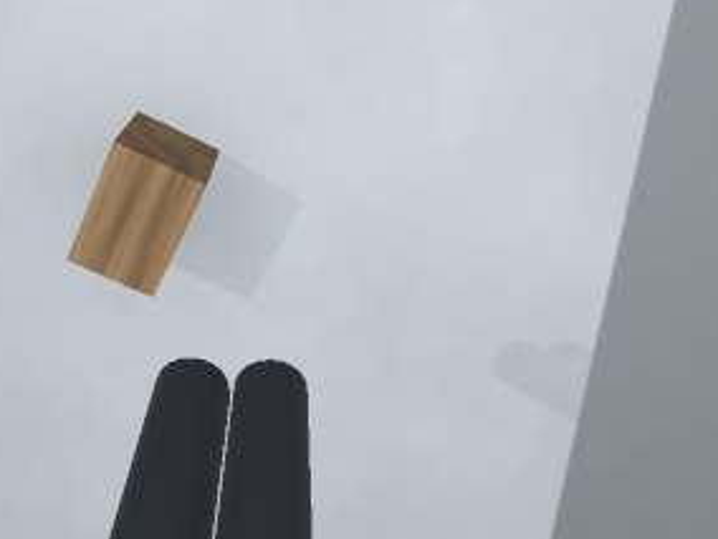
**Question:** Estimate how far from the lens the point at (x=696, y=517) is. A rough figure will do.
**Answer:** Approximately 144 centimetres

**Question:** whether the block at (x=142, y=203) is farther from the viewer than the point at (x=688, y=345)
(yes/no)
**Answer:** No

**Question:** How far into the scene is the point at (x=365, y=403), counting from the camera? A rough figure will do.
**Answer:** Approximately 25 centimetres

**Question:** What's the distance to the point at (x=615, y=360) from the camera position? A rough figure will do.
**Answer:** Approximately 125 centimetres

